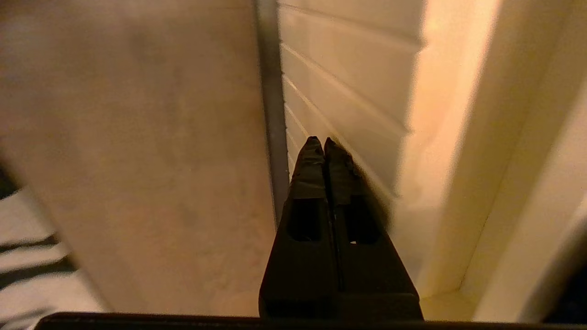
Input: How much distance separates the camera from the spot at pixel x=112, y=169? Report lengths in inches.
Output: Depth: 19.1in.
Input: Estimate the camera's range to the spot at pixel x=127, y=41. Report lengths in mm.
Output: Somewhere near 400mm.
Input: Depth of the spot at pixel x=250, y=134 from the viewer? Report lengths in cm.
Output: 51.6cm or so.
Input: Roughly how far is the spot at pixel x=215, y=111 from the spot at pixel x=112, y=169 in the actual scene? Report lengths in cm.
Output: Just about 19.5cm.
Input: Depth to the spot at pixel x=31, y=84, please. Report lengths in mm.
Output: 398mm.
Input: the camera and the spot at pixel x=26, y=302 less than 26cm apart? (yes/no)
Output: no
